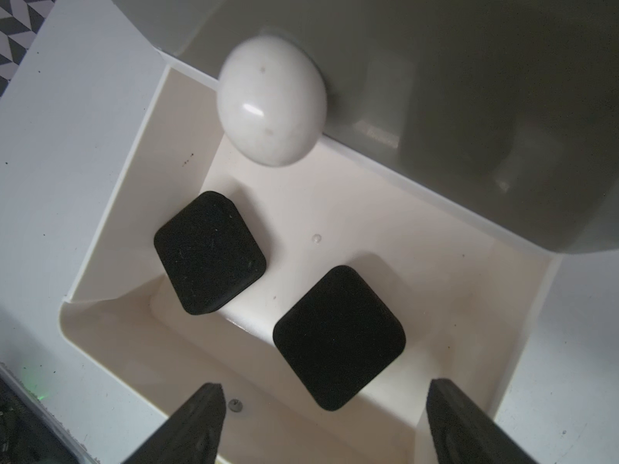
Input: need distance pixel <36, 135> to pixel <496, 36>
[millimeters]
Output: About 481 millimeters, straight-line.
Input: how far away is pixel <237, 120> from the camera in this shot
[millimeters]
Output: Approximately 68 millimeters.
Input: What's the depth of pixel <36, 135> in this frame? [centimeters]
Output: I'd estimate 33.2 centimeters.
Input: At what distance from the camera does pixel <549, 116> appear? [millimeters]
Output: 46 millimeters or so.
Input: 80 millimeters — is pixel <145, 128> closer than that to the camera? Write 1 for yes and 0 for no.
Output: 0
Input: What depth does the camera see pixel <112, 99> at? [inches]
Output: Its depth is about 12.5 inches.
